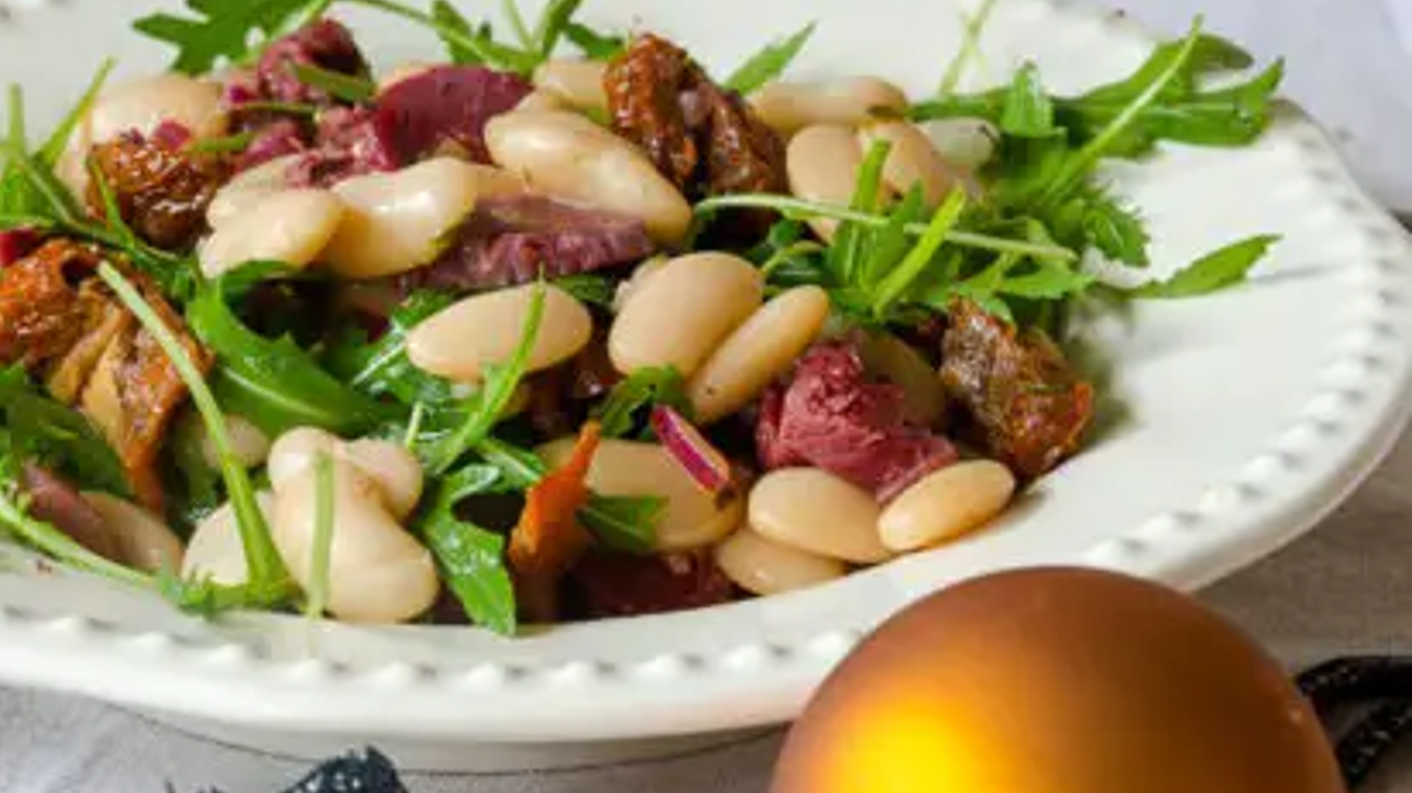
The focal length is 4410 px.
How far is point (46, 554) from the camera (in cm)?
53.3
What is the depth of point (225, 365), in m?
0.559
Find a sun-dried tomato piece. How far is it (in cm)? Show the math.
Location: (91, 351)
Endpoints: (12, 266), (163, 502)
Apparent size = √((163 - 12)² + (502 - 266)²) = 280 px
Actual size ≈ 3.7 cm
Distance = focal length × actual size / apparent size = 4410 × 3.7 / 280 = 58.3 cm
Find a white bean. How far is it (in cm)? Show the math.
Location: (589, 166)
Endpoints: (489, 121), (688, 217)
Apparent size = √((688 - 489)² + (217 - 121)²) = 221 px
Actual size ≈ 2.9 cm
Distance = focal length × actual size / apparent size = 4410 × 2.9 / 221 = 57.9 cm
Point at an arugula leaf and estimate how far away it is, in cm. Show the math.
Location: (881, 221)
Endpoints: (699, 204), (1077, 255)
Apparent size = √((1077 - 699)² + (255 - 204)²) = 381 px
Actual size ≈ 5.0 cm
Distance = focal length × actual size / apparent size = 4410 × 5.0 / 381 = 57.9 cm
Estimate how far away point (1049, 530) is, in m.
0.526
